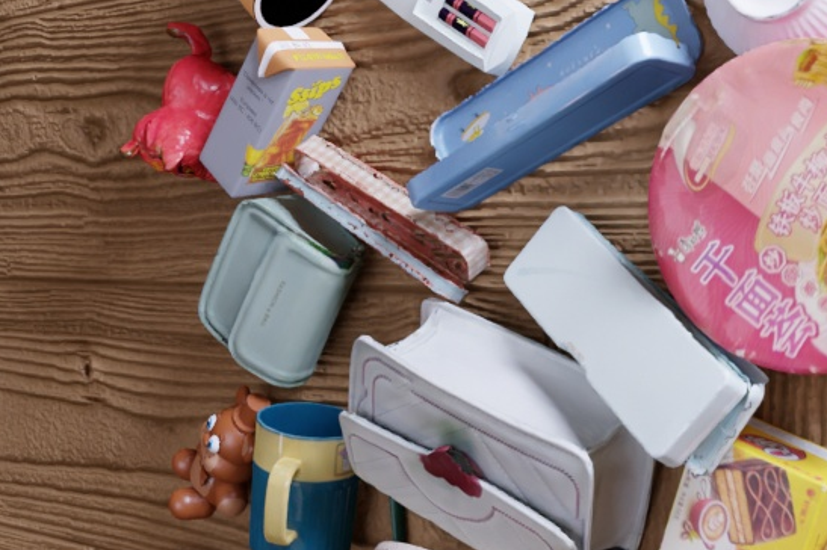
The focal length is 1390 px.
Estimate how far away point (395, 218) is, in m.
0.972
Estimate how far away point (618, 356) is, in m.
0.801
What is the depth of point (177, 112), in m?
1.055
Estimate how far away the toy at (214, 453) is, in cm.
110.6
